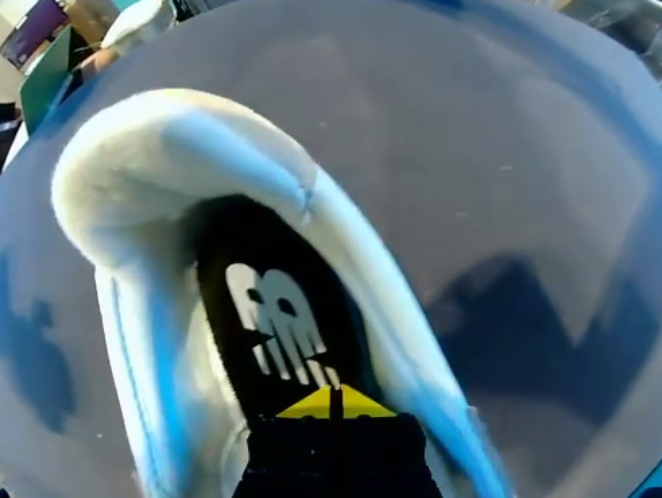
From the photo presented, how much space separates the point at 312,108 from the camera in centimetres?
16.9

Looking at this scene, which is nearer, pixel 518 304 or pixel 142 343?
pixel 142 343

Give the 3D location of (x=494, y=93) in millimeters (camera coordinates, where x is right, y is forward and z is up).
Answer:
(121, 167, 121)

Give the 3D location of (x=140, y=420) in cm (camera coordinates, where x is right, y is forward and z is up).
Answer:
(-5.6, 5.7, -4.7)

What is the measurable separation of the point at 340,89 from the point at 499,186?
0.393 feet

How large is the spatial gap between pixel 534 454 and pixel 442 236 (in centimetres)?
15.8

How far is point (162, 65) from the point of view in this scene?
19.7cm

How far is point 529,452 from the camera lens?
4.45 inches

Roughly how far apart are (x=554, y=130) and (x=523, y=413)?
0.207m

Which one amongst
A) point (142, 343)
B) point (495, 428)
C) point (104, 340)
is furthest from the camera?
point (104, 340)

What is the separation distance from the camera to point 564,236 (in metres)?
0.141

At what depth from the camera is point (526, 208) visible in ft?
0.482

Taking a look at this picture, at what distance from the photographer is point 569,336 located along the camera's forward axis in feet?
0.419

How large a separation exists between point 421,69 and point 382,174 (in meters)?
0.101

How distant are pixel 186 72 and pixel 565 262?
0.322m

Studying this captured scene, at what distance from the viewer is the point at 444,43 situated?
18.0 cm

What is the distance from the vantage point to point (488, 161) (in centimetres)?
15.5

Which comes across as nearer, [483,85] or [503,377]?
[503,377]

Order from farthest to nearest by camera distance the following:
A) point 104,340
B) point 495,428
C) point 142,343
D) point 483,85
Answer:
point 483,85, point 104,340, point 495,428, point 142,343

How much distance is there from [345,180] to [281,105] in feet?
0.235

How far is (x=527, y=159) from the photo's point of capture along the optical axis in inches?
6.07

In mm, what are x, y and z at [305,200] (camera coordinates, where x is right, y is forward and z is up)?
(-5, 56, 10)

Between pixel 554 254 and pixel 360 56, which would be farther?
pixel 360 56
